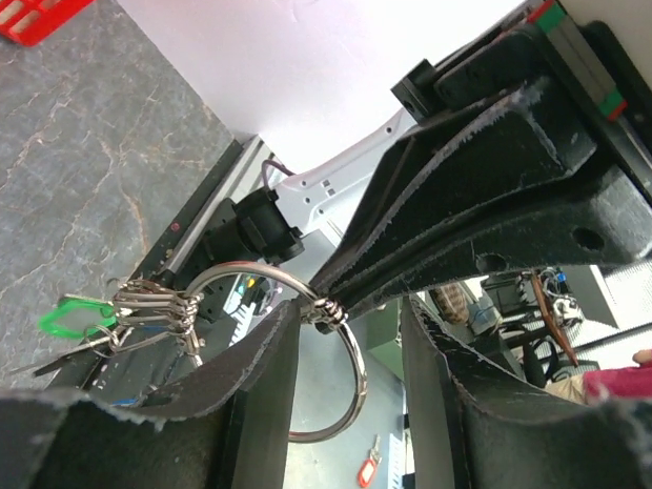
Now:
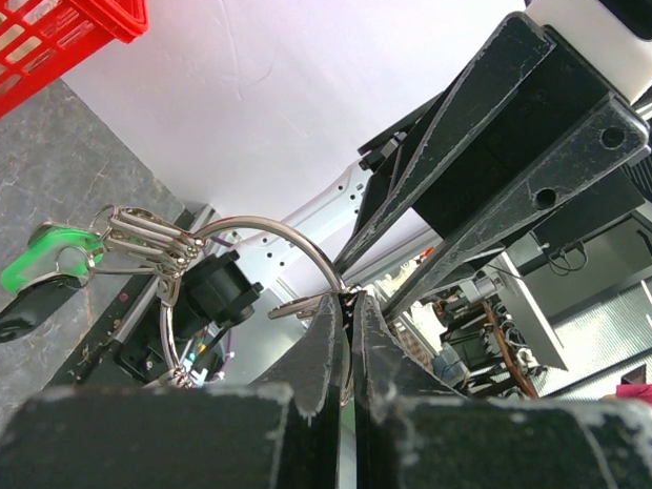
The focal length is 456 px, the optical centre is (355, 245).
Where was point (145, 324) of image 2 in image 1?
[196, 256]
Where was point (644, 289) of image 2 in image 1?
out of view
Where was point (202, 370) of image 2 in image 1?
[251, 304]
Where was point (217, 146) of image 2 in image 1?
[268, 73]
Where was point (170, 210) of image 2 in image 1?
[220, 140]
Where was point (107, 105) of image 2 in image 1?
[156, 24]
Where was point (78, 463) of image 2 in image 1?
on the gripper
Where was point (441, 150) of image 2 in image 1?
moved
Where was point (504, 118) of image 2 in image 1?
moved
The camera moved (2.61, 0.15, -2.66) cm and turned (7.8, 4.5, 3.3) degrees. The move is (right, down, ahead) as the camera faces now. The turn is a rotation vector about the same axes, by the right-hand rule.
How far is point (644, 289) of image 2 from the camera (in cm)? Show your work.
In image 1: out of view, so can't triangulate
Depth ~ 447.6 cm
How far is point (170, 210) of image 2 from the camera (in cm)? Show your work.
In image 1: (220, 140)
Lens distortion: small
With the camera's turn undone = (220, 140) rotated by (-7.8, -4.5, -3.3) degrees = (179, 211)
Disparity in x = 179 - 170 = 9 px, too small to triangulate
Depth ~ 74.6 cm
